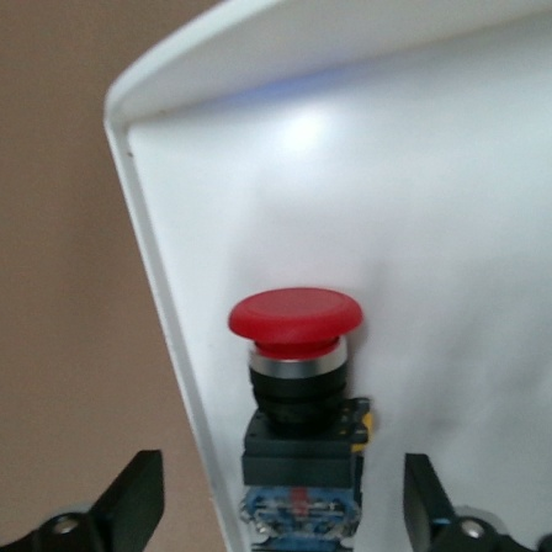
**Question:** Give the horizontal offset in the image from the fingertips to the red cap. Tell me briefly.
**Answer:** Just about 0.002 m to the right.

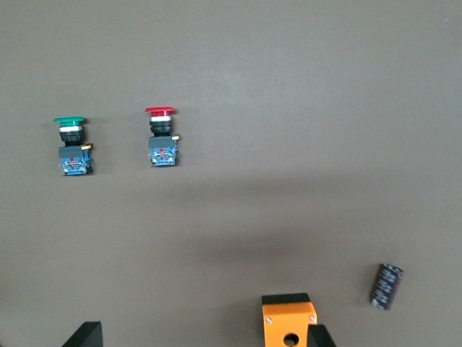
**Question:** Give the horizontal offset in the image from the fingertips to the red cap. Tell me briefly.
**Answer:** Just about 0.086 m to the left.

